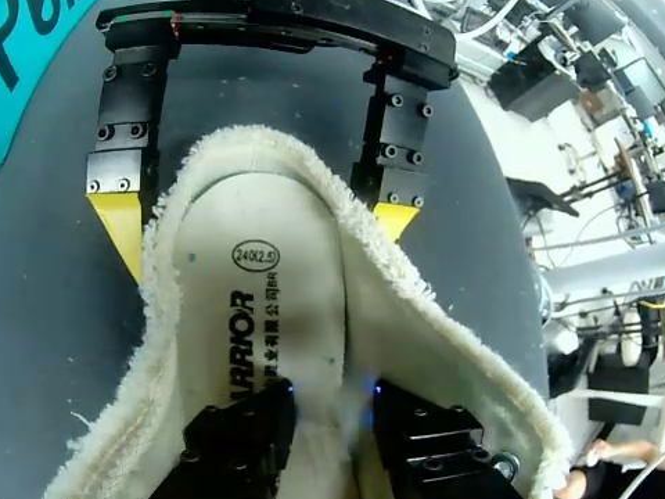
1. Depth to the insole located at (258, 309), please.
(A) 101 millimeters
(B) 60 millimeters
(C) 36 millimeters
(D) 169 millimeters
(A) 101 millimeters
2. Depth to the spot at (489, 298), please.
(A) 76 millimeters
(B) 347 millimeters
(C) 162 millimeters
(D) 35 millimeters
(C) 162 millimeters
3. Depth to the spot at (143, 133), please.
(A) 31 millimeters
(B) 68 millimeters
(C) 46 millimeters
(B) 68 millimeters
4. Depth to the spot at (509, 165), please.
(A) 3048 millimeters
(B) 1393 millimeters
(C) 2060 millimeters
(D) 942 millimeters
(B) 1393 millimeters
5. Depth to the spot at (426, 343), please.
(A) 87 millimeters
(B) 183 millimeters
(A) 87 millimeters
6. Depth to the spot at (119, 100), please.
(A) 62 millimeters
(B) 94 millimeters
(A) 62 millimeters
